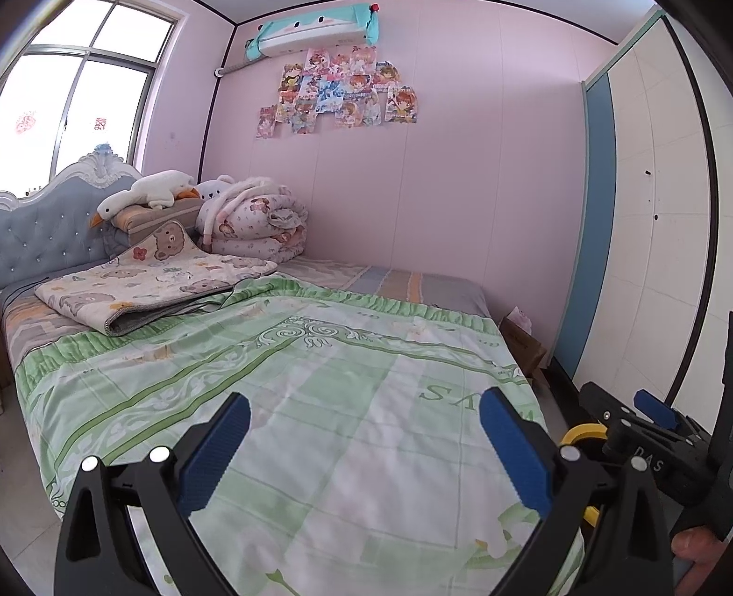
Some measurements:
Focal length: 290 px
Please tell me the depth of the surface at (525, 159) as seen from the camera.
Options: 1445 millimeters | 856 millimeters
1445 millimeters

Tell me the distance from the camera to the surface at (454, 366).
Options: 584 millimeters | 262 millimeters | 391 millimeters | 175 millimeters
584 millimeters

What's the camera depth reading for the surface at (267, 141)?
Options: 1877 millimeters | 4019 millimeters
1877 millimeters

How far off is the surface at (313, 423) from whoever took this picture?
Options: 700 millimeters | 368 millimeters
368 millimeters

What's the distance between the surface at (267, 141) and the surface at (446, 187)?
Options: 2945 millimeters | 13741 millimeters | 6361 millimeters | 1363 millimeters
1363 millimeters

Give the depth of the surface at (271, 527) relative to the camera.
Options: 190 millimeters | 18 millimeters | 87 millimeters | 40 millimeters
190 millimeters

